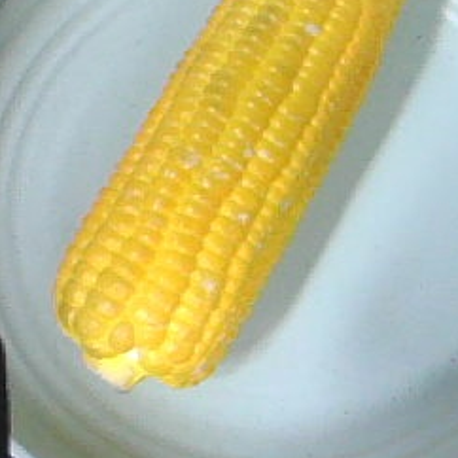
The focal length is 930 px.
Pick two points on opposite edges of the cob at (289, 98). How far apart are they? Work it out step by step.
Physical size ≈ 4.5 cm
Endpoints: (192, 45), (345, 130)
Size in the image = √((345 − 192)² + (130 − 45)²) = 175 px
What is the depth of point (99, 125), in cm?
27.8
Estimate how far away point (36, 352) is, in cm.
24.9
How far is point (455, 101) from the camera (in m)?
0.279
